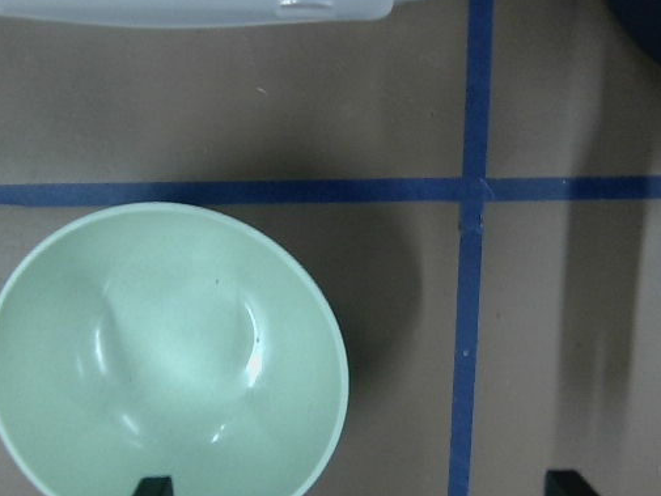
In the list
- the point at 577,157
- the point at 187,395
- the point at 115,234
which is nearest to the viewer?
the point at 115,234

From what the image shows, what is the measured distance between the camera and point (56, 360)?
25.2 centimetres

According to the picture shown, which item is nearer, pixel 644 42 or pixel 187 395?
pixel 644 42

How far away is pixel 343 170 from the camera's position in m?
0.26

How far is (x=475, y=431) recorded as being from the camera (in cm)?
28.6

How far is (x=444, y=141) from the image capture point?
257 millimetres

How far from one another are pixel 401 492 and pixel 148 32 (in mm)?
239

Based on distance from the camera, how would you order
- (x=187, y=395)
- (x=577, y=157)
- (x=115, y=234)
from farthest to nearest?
1. (x=187, y=395)
2. (x=577, y=157)
3. (x=115, y=234)

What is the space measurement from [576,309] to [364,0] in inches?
6.68

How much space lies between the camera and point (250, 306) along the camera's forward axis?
0.27 meters

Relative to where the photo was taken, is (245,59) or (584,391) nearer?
(245,59)

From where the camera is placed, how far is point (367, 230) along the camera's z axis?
0.869 feet

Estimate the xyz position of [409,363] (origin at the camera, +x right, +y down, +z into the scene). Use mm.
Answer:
(36, 53, 278)

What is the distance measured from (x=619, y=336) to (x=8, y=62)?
0.29m

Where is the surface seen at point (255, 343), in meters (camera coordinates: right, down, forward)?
(-0.034, 0.043, 0.272)

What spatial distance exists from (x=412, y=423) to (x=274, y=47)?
0.18 meters

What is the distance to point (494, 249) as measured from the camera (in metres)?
0.27

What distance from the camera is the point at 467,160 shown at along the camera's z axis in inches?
10.17

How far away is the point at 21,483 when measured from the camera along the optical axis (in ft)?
0.96

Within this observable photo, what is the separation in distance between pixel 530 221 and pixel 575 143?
3.7cm

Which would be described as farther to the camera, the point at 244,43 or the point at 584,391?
the point at 584,391

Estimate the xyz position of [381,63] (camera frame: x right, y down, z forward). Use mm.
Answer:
(21, -76, 250)

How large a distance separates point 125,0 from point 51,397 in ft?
0.53
